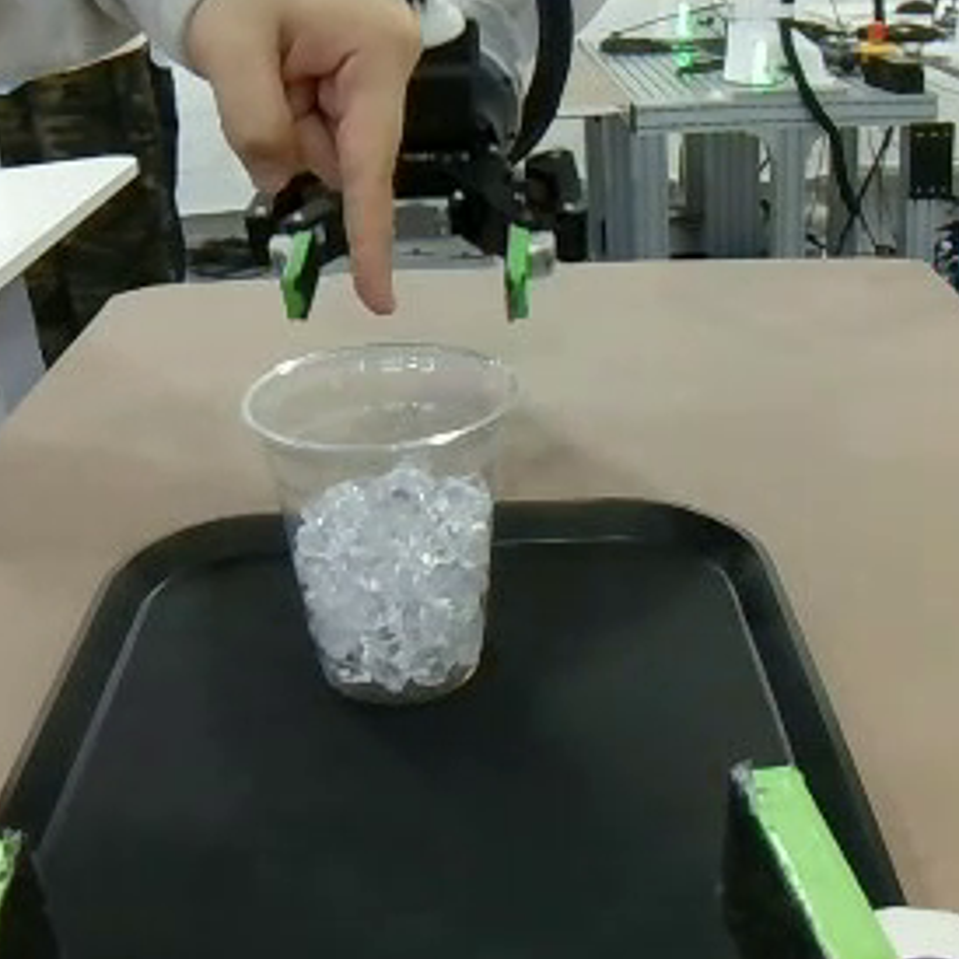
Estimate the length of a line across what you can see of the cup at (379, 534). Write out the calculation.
Actual size ≈ 12.6 cm
Edge pixels: (379, 348), (379, 701)
Size in the image = 701 - 348 = 353 px
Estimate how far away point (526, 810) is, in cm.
38.5
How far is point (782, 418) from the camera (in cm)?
63.0
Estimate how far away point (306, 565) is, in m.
0.420
